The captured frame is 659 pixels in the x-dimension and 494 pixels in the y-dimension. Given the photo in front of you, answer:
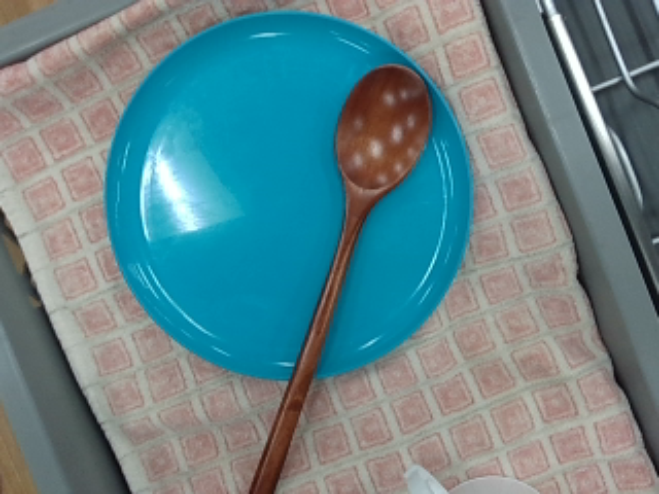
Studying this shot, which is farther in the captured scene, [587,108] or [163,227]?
[163,227]

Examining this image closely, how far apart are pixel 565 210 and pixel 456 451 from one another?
0.129m

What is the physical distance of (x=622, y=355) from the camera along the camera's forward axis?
302 millimetres

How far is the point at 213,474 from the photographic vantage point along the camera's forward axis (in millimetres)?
325

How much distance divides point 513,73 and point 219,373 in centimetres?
20.6

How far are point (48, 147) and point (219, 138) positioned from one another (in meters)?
0.088

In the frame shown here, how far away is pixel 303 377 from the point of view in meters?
0.303

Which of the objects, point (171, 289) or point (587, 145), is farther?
point (171, 289)

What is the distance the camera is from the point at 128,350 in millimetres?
326

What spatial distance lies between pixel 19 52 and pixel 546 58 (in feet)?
0.786

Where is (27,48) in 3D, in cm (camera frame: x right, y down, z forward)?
(-14.3, -9.1, 29.1)

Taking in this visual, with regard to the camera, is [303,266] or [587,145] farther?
[303,266]

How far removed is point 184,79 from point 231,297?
0.356 feet

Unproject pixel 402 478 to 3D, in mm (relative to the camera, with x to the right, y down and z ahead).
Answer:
(31, 114, 311)

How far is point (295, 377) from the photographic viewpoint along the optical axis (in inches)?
11.95

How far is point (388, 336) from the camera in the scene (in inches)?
12.16

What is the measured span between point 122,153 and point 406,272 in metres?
0.150

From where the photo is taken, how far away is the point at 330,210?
0.309m

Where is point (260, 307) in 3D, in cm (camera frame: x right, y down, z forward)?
(-4.0, 3.1, 31.3)

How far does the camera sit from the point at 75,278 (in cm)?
32.2

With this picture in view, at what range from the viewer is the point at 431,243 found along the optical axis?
306 mm
